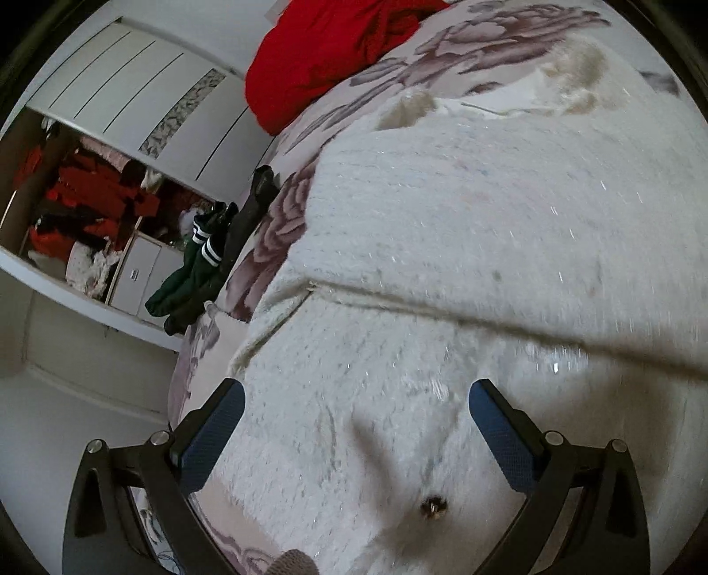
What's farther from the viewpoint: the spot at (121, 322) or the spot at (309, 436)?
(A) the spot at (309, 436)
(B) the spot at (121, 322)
(B)
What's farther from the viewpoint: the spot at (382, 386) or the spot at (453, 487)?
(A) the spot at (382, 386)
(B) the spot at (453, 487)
(A)
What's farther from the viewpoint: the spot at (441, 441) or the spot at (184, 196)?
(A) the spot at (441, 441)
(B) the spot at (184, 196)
(B)
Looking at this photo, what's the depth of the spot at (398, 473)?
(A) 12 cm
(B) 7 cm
(A)
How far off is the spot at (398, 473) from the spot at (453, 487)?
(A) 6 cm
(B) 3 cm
(B)
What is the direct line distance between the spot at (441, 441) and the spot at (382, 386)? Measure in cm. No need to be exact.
5 cm
